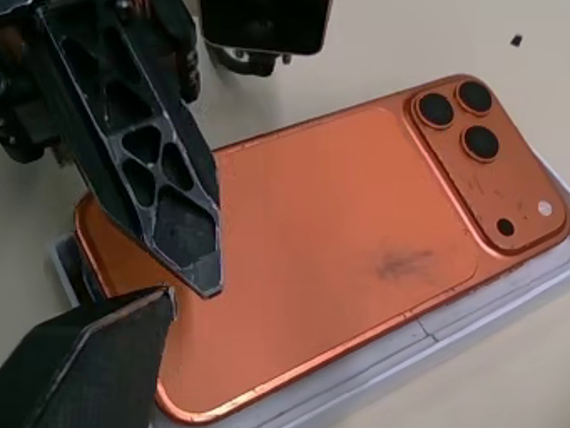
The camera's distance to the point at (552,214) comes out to 253 mm.
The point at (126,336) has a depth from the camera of 86 mm.
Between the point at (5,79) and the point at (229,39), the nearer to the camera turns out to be the point at (5,79).
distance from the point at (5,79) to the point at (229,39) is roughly 78 mm
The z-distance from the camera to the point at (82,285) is 238 mm.
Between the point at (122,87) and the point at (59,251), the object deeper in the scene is the point at (59,251).
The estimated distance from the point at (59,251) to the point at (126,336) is 173 mm.
